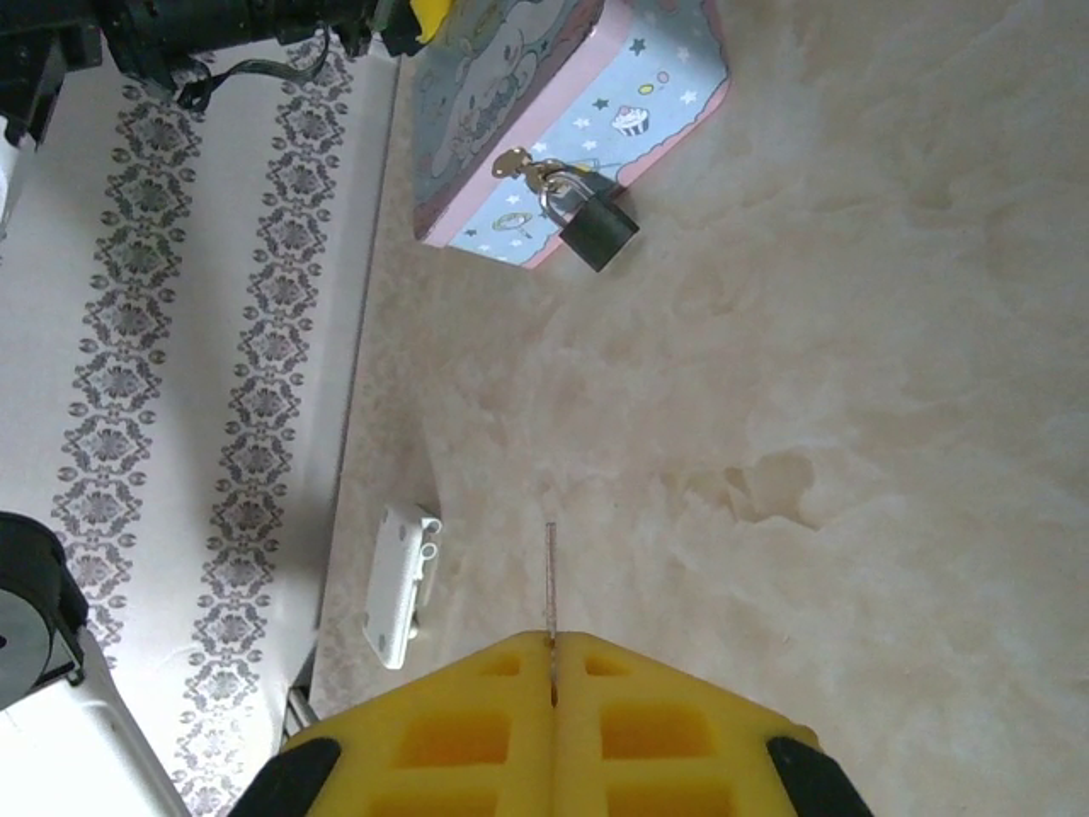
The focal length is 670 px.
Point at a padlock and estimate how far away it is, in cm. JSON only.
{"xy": [599, 228], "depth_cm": 32.5}
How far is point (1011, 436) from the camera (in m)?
0.18
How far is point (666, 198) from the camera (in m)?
0.32
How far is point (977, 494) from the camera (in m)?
0.19
